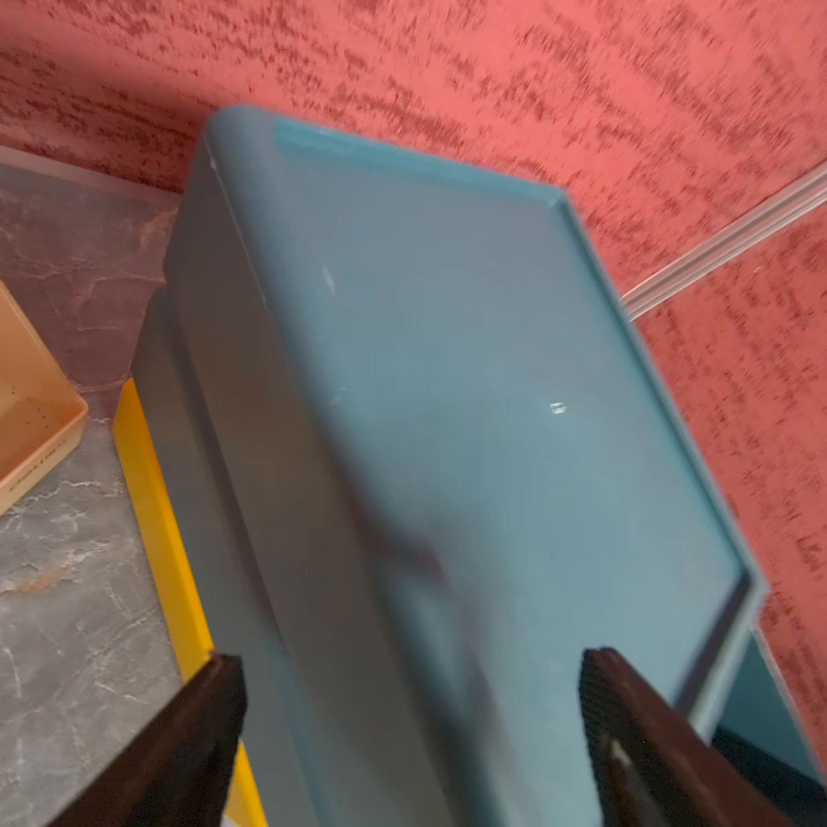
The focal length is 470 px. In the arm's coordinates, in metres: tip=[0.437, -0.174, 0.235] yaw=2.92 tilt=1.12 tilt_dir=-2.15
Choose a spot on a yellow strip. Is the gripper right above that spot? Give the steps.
Yellow strip: at (190, 635)
Going straight down, the gripper lands at: (399, 674)
Gap right in the image: about -0.010 m
Gap up in the image: about 0.021 m
Image right, in the arm's axes = (cos(yaw), sin(yaw)) = (cos(2.92), sin(2.92)) = (-0.976, 0.220)
Image up, in the arm's axes = (-sin(yaw), cos(yaw)) = (-0.220, -0.976)
Move = gap right * image right + gap up * image up = -0.010 * (-0.976, 0.220) + 0.021 * (-0.220, -0.976) = (0.005, -0.023) m
Goal = tip + move = (0.437, -0.174) + (0.005, -0.023) = (0.442, -0.197) m
Length of the move = sqrt(0.005^2 + (-0.023)^2) = 0.024 m
Lined up (within 0.02 m)? 0.024 >= 0.02, so no
